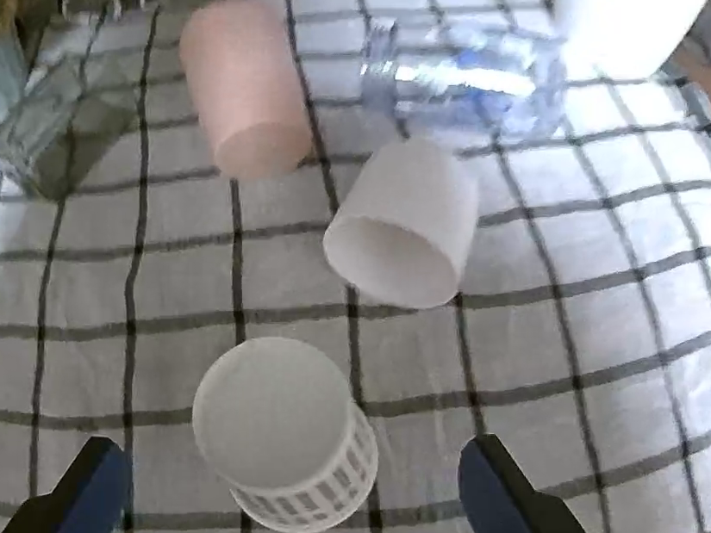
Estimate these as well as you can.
Q1. The paper cup near column 401, row 237 width? A rough figure will do. Tell me briefly.
A1. The paper cup near column 401, row 237: about 6 cm.

Q2. The checked cloth near column 639, row 330 and the paper cup near column 401, row 237: distance? A rough figure will do. Tell me briefly.
A2. Close to 15 cm.

